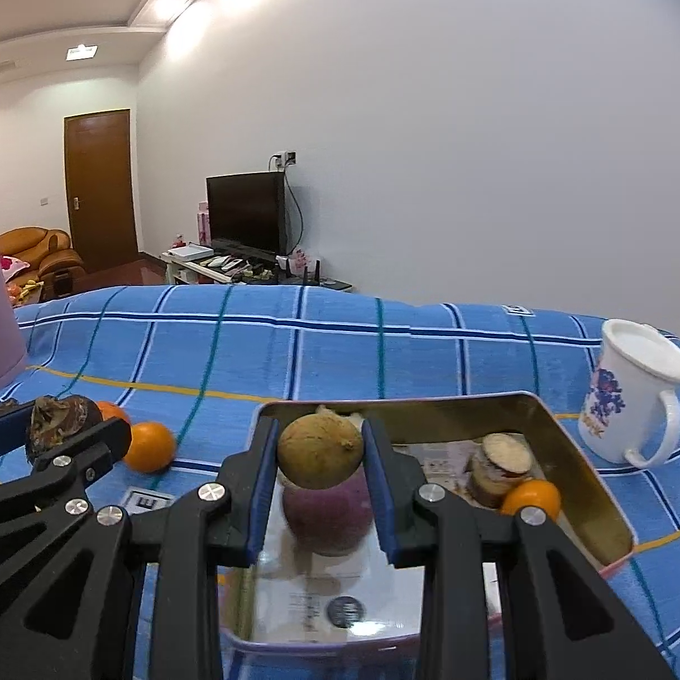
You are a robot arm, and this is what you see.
Is the width of the tan round fruit at pixel (321, 446) larger than 0.01 metres?
Options: No | Yes
Yes
Going from the purple fruit at pixel (327, 522) to the tan round fruit at pixel (321, 446), what are the camera-frame left/right, up/down and forward/back distances?
Options: 0.004 metres left, 0.049 metres up and 0.036 metres back | 0.004 metres left, 0.049 metres down and 0.036 metres back
0.004 metres left, 0.049 metres up and 0.036 metres back
